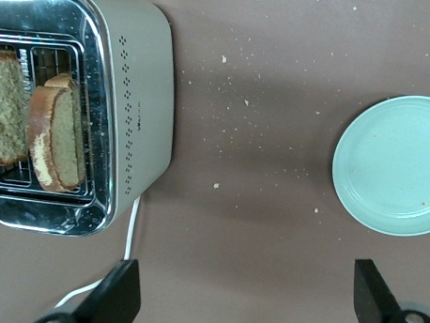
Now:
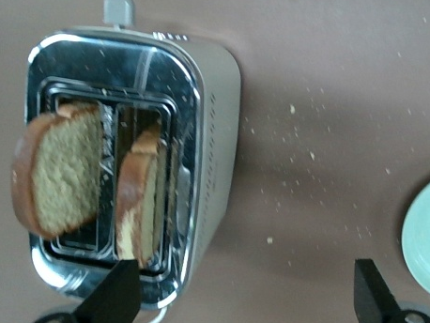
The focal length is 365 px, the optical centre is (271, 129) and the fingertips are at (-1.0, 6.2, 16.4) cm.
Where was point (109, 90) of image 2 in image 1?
[23, 35]
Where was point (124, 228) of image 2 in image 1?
[37, 151]
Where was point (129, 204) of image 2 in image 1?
[38, 129]
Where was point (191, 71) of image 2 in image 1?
[92, 12]
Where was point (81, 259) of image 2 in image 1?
[18, 193]
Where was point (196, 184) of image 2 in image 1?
[110, 117]
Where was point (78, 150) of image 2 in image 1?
[2, 92]
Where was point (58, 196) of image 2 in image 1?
out of view
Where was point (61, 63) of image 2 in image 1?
out of view
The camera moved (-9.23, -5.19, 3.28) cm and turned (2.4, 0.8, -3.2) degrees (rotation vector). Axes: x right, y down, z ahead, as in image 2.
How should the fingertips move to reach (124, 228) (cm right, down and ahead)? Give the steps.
Match in image 1: (37, 151)
Lens distortion: small
Corrected for the turn = (37, 151) rotated by (-2.4, -0.8, 3.2) degrees = (28, 153)
Disparity in x = 28 - 124 = -96 px
Pixels from centre = 28 - 271 = -243 px
Depth = (focal length × move right - pixels from centre × move ahead) / disparity = (365 × (-9.23) - (-243) × 3.28) / (-96) = (-3368.95 - (-797.04)) / (-96) = -2571.91 / (-96) = 26.8 cm
Right of the camera ≈ -10.9 cm
Down from the camera ≈ 7.4 cm
From the fingertips = (right, down, depth) - fingertips = (-10.9, 7.4, 26.8) - (-1.0, 6.2, 16.4) = (-9.9, 1.2, 10.4) cm
Between the fingers? no
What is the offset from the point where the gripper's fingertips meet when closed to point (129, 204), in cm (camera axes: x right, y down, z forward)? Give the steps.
Match in image 1: (38, 129)
Lens distortion: small
Corrected for the turn = (38, 129) rotated by (-2.4, -0.8, 3.2) degrees = (31, 131)
Disparity in x = 31 - 129 = -98 px
Pixels from centre = 31 - 271 = -240 px
Depth = (focal length × move right - pixels from centre × move ahead) / disparity = (365 × (-9.23) - (-240) × 3.28) / (-98) = (-3368.95 - (-787.2)) / (-98) = -2581.75 / (-98) = 26.3 cm
Right of the camera = (x - centre x) × depth / focal length = (129 - 271) × 26.3 / 365 = -10.2 cm
Down from the camera = (y - centre y) × depth / focal length = (204 - 129) × 26.3 / 365 = 5.4 cm
From the fingertips = (right, down, depth) - fingertips = (-10.2, 5.4, 26.3) - (-1.0, 6.2, 16.4) = (-9.2, -0.8, 9.9) cm
Between the fingers? no
